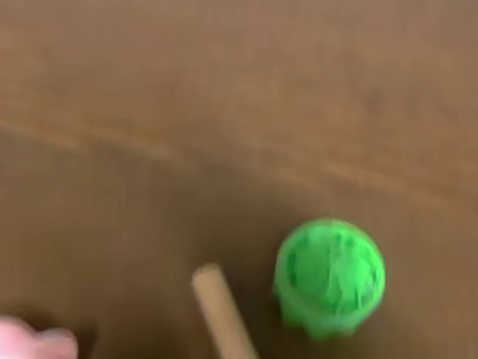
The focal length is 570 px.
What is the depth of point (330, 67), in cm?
37.1
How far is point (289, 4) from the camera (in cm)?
39.8
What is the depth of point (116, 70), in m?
0.343
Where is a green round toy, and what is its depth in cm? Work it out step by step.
Pixel: (330, 277)
Endpoints: (330, 219), (330, 337)
Size in the image = 337 - 219 = 118 px
Real size: about 5.5 cm
Distance from the camera = focal length * real size / size in the image = 570 * 5.5 / 118 = 26.6 cm
